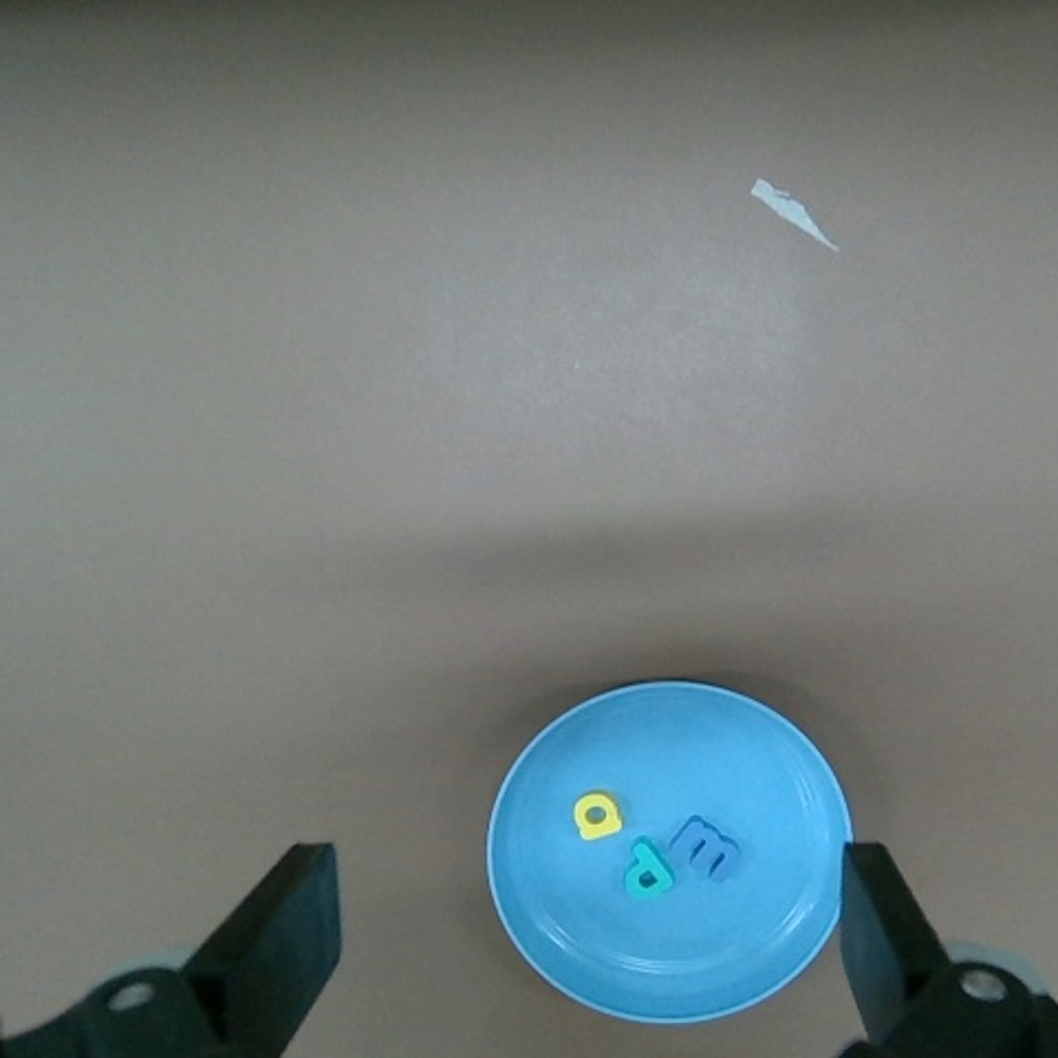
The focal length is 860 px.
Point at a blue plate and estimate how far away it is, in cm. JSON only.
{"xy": [671, 827], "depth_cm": 47.6}
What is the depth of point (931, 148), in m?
0.435
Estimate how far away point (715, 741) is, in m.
0.469
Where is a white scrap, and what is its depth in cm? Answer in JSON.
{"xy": [763, 192], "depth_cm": 43.8}
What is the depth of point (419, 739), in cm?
47.4
